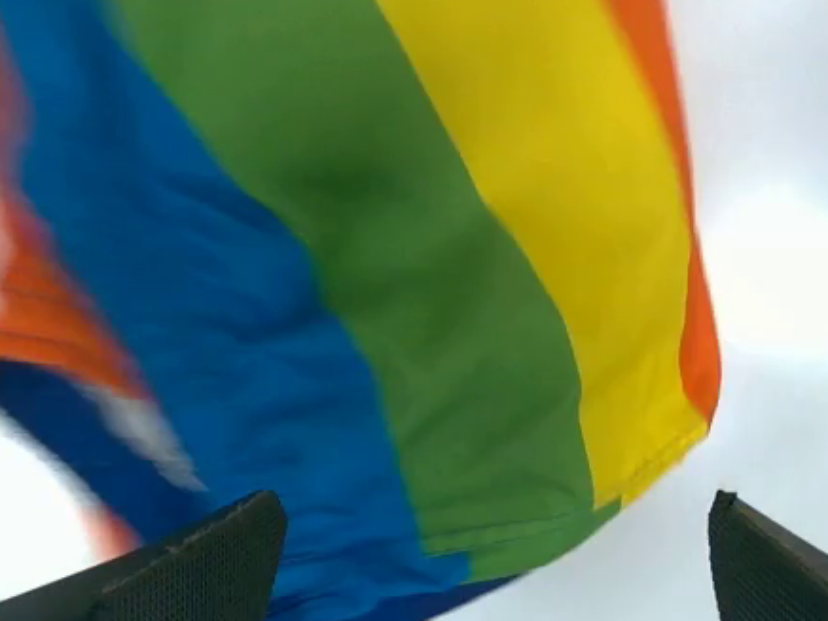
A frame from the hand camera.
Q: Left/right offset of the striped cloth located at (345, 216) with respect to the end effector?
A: Left by 5 centimetres
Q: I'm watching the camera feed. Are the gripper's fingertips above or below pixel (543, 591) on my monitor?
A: Above
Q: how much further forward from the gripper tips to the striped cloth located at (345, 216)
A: ~12 centimetres
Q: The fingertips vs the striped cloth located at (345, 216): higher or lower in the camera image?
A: Lower
